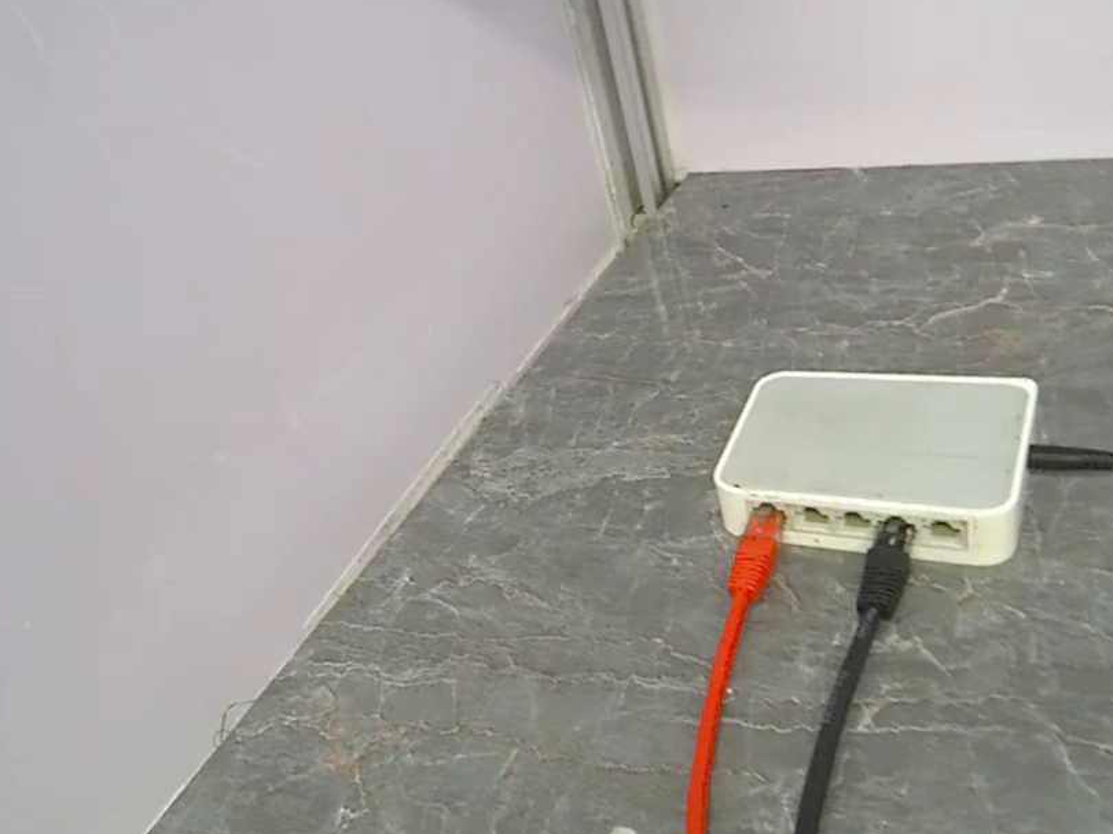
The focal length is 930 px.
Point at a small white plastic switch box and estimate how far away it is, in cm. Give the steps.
Position in the image: (852, 449)
Endpoints: (730, 440), (1024, 474)
Apparent size = sqrt((1024 - 730)^2 + (474 - 440)^2) = 296 px
Physical size ≈ 10.2 cm
Distance from the camera = focal length * physical size / apparent size = 930 * 10.2 / 296 = 32.0 cm
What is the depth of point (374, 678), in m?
0.347
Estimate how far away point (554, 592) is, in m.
0.354
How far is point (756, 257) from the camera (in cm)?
49.5
